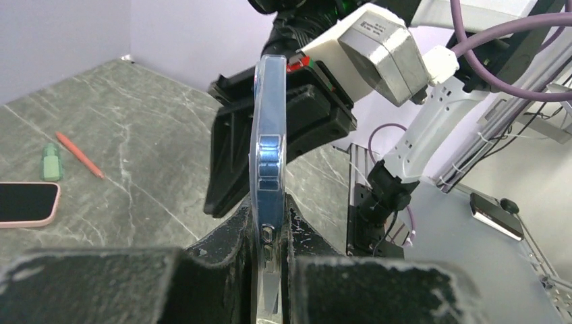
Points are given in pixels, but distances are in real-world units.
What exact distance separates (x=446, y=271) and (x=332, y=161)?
0.749m

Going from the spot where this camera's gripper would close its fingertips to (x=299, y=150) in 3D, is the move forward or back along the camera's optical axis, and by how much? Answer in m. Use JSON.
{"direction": "forward", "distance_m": 0.073}

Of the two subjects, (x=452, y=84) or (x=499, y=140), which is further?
(x=499, y=140)

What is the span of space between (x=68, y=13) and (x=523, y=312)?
1.135 meters

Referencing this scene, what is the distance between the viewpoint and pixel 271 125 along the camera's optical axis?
0.098m

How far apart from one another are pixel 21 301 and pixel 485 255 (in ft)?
2.839

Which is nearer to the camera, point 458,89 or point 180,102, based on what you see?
point 458,89

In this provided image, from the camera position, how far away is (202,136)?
671 mm

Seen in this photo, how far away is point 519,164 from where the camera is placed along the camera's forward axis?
0.995 m

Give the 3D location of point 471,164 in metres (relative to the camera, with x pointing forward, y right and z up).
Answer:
(0.793, 0.511, -0.001)

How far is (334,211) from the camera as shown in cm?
63.0

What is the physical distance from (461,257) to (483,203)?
279 millimetres

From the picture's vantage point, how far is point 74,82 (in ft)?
2.160

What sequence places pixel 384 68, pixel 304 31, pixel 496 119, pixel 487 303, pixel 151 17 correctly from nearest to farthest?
pixel 384 68
pixel 304 31
pixel 487 303
pixel 496 119
pixel 151 17

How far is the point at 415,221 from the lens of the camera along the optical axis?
700 millimetres

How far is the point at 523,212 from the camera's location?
3.615 feet

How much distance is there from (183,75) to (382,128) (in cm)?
60.0

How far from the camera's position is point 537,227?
3.716 ft

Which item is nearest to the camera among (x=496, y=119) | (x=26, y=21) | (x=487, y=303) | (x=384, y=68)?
(x=384, y=68)

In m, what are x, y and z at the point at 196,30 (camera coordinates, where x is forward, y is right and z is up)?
(0.776, -0.238, 0.358)

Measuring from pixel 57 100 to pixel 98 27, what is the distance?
22.4 centimetres

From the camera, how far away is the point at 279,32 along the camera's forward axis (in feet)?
0.770

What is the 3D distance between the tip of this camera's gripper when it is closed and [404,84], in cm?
9.6

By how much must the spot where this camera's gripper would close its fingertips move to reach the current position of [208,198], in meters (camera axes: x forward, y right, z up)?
(0.075, -0.053, -0.009)

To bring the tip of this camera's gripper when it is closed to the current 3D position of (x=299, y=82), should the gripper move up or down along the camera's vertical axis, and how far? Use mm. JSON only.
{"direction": "up", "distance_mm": 70}

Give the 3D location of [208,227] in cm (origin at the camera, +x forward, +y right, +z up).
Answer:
(49.5, -13.0, -10.8)

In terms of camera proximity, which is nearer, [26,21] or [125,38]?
[26,21]
